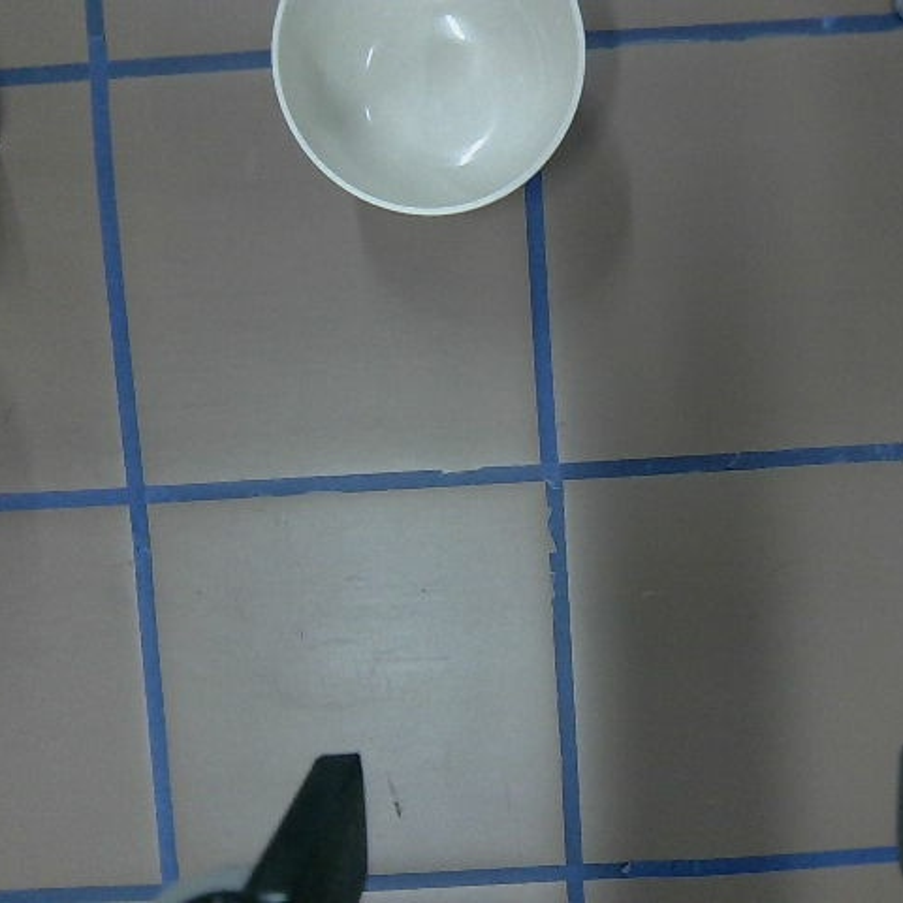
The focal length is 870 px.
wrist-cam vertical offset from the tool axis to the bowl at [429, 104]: 21 cm up.
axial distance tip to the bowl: 34 cm.
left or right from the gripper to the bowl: Left.
